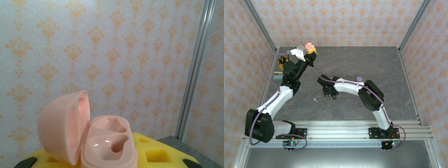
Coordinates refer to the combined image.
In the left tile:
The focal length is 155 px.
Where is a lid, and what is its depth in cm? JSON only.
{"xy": [61, 127], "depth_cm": 5.3}
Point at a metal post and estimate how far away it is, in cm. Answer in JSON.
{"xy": [197, 64], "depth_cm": 76.3}
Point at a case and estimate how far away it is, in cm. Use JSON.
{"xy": [108, 154], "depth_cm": 6.3}
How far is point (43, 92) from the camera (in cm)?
45.2
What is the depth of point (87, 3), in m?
0.451
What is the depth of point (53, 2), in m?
0.406
